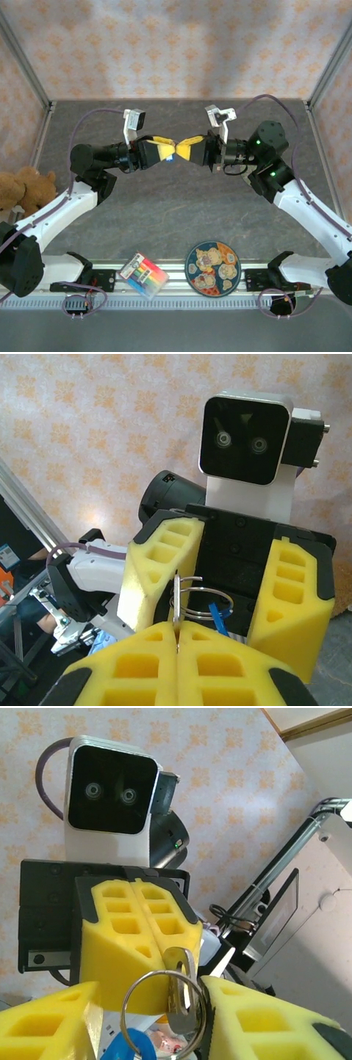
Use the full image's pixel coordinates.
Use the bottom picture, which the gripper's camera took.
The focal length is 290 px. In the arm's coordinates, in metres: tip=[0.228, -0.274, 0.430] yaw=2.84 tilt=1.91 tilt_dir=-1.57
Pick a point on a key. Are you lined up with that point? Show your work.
Key: pixel (181, 990)
Going straight down, the gripper lands at: (152, 991)
Offset right in the image ≈ 0.004 m
Offset up in the image ≈ -0.009 m
Image right, in the arm's axes = (cos(yaw), sin(yaw)) = (cos(2.84), sin(2.84)) = (-0.955, 0.297)
Image up, in the arm's axes = (-sin(yaw), cos(yaw)) = (-0.297, -0.955)
Move = offset right × image right + offset up × image up = 0.004 × (-0.955, 0.297) + (-0.009) × (-0.297, -0.955) = (-0.001, 0.010) m
Target = tip + move = (0.228, -0.274) + (-0.001, 0.010) = (0.227, -0.264) m
Length of the move = √((-0.001)² + 0.010²) = 0.010 m
Lined up (within 0.02 m)? 0.010 < 0.02, so yes
